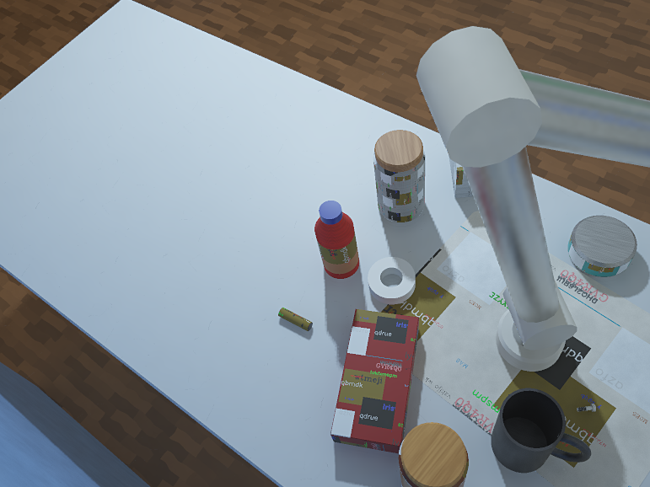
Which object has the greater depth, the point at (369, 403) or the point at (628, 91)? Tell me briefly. I think the point at (628, 91).
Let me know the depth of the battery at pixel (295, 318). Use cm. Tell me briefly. 88.9 cm from the camera.
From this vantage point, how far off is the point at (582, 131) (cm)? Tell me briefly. Roughly 44.4 cm from the viewpoint.
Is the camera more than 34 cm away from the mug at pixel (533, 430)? Yes
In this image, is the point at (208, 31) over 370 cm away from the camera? No
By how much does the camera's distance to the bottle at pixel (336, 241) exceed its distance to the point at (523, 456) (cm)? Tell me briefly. Around 14.9 cm deeper.
